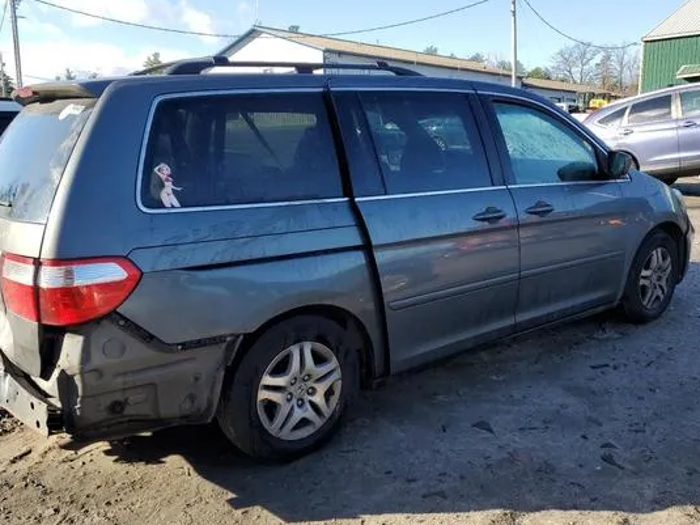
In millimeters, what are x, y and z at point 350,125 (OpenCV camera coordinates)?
(0, -716, 3577)

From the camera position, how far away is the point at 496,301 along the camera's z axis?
412 centimetres

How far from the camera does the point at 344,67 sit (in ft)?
12.9

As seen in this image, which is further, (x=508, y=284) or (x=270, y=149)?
(x=508, y=284)

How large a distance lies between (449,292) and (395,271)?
0.45 metres

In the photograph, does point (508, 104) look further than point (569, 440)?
Yes

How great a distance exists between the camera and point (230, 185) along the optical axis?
3.13m

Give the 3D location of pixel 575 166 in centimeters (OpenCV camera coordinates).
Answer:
(154, -65, 470)

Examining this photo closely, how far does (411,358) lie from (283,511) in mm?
1128

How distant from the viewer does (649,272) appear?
5.27 meters

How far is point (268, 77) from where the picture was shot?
11.1ft

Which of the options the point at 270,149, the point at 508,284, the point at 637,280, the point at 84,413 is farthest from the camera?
the point at 637,280

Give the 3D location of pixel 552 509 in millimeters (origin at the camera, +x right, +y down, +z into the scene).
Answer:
(873, 1064, 2972)

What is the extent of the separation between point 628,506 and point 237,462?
1816mm

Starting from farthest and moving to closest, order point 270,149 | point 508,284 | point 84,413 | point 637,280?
point 637,280 > point 508,284 > point 270,149 > point 84,413

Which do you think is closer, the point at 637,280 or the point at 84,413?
the point at 84,413

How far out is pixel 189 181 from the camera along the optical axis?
9.82 ft

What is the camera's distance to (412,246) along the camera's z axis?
11.9ft

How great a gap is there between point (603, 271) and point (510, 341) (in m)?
0.81

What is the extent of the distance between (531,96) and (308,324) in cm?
239

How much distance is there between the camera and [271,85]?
3.38m

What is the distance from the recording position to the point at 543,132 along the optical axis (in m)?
4.64

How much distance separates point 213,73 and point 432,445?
7.07 ft
